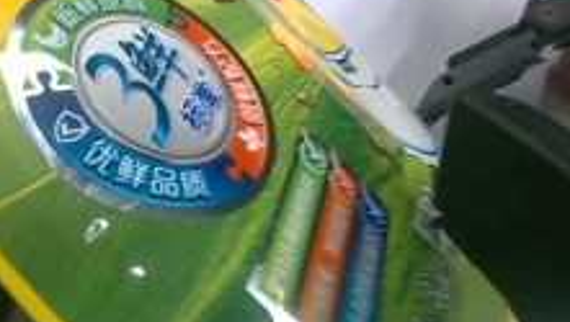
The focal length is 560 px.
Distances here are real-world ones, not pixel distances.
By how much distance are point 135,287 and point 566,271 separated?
0.059 meters

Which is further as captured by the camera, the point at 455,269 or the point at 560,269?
the point at 455,269

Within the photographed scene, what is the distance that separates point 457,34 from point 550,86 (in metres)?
0.062

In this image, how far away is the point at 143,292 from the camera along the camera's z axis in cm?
7.5

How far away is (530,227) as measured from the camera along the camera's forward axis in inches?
3.46

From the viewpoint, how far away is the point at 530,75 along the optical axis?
0.278 m

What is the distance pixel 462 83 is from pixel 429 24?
6.4 centimetres

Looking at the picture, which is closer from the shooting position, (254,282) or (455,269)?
(254,282)

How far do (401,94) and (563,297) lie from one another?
4.91 inches

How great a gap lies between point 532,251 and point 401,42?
0.469ft

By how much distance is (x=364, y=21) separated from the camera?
21.0 centimetres

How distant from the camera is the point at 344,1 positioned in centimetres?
20.9

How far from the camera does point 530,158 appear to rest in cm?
8.8

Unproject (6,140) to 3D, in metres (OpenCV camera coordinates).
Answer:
(-0.038, -0.003, 0.071)

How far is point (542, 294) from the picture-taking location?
0.086m

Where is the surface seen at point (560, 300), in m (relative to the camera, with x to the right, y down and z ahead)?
(0.037, 0.019, 0.083)

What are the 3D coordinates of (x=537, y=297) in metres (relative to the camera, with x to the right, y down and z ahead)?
(0.036, 0.020, 0.087)

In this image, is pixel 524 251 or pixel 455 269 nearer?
pixel 524 251

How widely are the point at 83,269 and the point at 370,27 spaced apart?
16.4 centimetres

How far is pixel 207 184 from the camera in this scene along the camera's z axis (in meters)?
0.088

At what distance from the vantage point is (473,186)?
0.326ft
